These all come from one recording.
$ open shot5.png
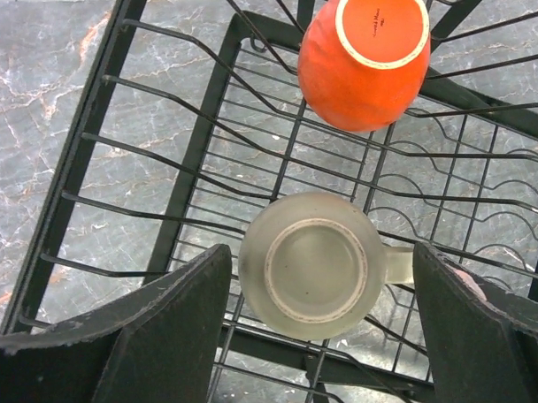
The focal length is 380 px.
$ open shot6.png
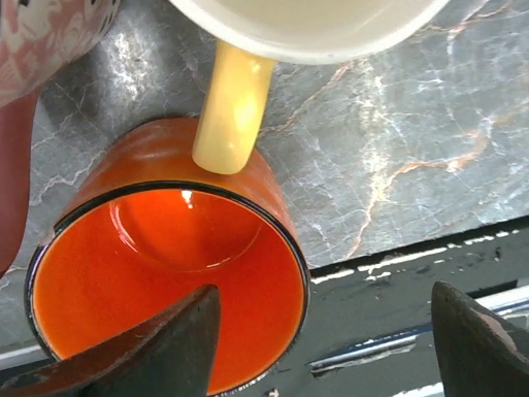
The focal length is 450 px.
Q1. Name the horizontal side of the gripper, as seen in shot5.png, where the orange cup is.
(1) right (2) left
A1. (1)

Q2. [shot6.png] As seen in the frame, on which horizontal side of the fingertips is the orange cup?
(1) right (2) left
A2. (2)

